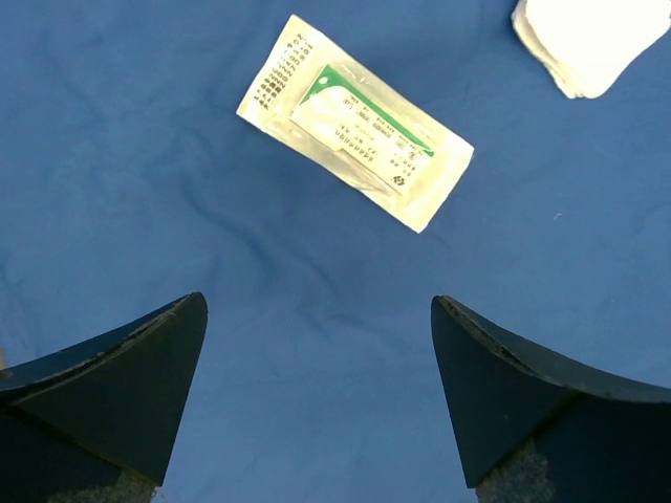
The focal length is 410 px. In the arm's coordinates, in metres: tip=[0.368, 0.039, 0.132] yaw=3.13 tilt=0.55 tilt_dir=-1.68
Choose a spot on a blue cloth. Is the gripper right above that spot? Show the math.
Blue cloth: at (143, 198)
Going straight down, the gripper lands at: (317, 223)
Error right in the picture ≈ -0.104 m
Error up in the picture ≈ 0.017 m
Picture right, in the arm's axes = (cos(yaw), sin(yaw)) = (cos(3.13), sin(3.13)) = (-1.000, 0.012)
Picture up, in the arm's axes = (-sin(yaw), cos(yaw)) = (-0.012, -1.000)
Move = error right × picture right + error up × picture up = -0.104 × (-1.000, 0.012) + 0.017 × (-0.012, -1.000) = (0.104, -0.018) m
Target = tip + move = (0.368, 0.039) + (0.104, -0.018) = (0.472, 0.021) m
Length of the move = √(0.104² + (-0.018)²) = 0.106 m
Lined up (within 0.02 m)? 0.106 ≥ 0.02, so no
